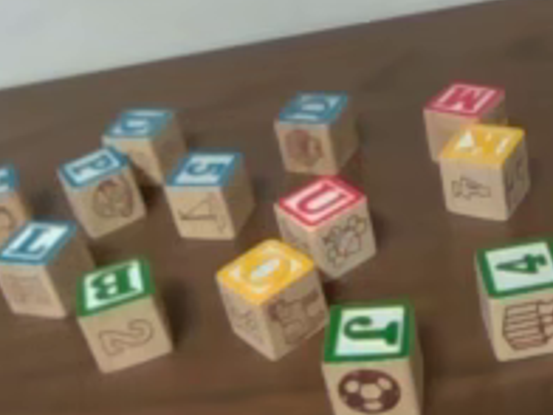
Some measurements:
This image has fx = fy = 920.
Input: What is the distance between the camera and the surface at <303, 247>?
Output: about 15.5 in
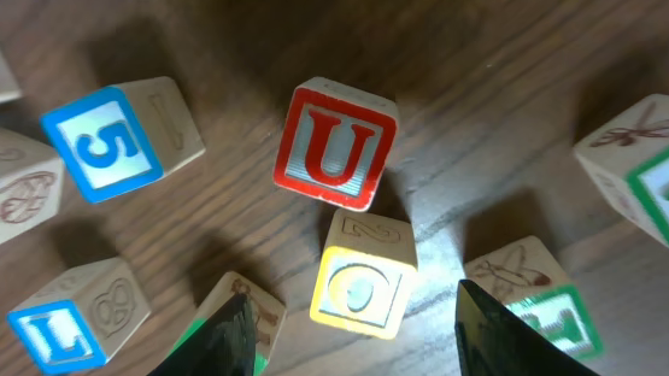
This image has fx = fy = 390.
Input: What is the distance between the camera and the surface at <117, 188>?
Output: about 4.9 in
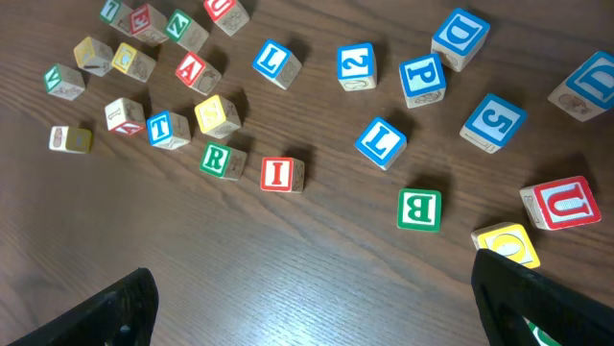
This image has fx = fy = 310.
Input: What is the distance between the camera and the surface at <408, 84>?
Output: about 9.6 in
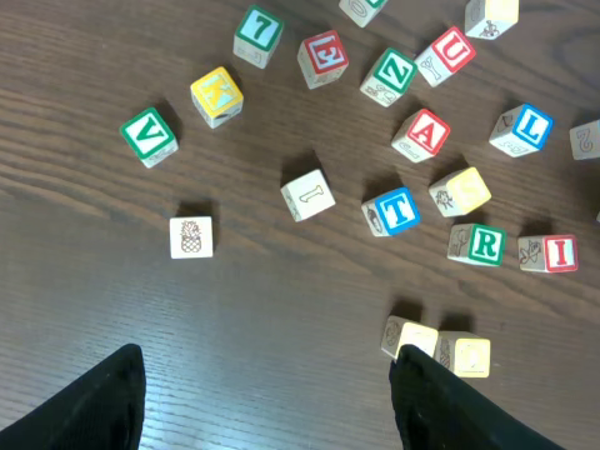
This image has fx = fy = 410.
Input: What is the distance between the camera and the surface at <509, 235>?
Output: about 14.9 in
